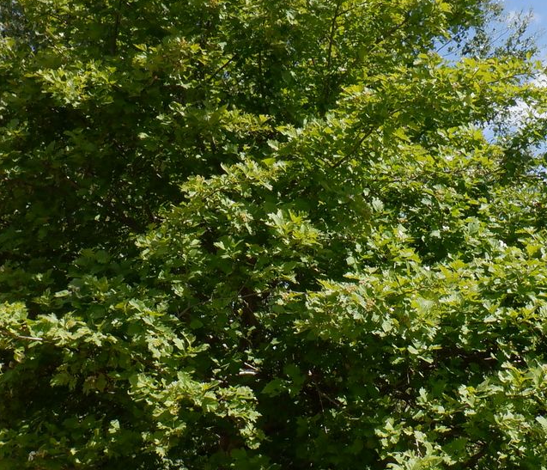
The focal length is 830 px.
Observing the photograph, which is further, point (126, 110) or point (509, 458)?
point (126, 110)

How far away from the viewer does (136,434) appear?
4.39m

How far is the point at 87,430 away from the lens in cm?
480

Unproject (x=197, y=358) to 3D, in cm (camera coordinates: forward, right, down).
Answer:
(468, -42, 70)

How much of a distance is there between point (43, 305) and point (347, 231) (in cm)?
179

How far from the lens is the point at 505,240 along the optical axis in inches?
224

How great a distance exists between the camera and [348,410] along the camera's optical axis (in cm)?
446

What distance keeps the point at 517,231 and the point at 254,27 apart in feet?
7.57

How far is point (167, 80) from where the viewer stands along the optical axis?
5.85 metres

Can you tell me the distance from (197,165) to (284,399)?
5.75 ft

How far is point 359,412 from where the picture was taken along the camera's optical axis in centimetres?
443

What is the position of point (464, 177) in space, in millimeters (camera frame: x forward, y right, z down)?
(5536, 1272, -378)

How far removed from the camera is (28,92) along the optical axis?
230 inches

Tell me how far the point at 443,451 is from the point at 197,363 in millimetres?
1491

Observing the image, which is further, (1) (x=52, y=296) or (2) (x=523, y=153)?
(2) (x=523, y=153)

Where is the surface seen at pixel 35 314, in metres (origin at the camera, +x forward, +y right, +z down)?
(5.24, -1.46, 0.50)

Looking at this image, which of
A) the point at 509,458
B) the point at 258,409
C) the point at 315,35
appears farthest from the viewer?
the point at 315,35

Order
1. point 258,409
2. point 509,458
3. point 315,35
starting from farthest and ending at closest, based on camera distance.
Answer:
1. point 315,35
2. point 258,409
3. point 509,458

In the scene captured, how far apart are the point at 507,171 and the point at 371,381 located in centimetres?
284

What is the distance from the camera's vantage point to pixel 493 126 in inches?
406

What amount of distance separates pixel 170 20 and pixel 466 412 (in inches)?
147

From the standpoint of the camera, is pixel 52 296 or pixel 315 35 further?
pixel 315 35

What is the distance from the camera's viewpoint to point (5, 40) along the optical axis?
6.80 m
